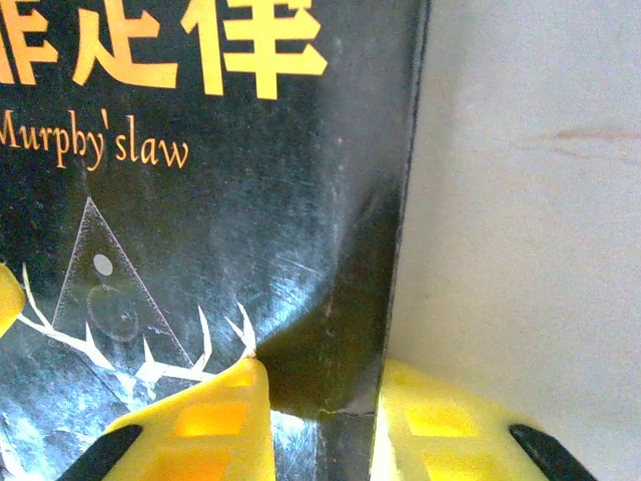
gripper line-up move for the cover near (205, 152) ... 22 millimeters left and 54 millimeters up
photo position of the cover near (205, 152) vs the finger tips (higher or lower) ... higher
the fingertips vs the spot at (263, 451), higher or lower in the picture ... higher
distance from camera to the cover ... 72 millimeters
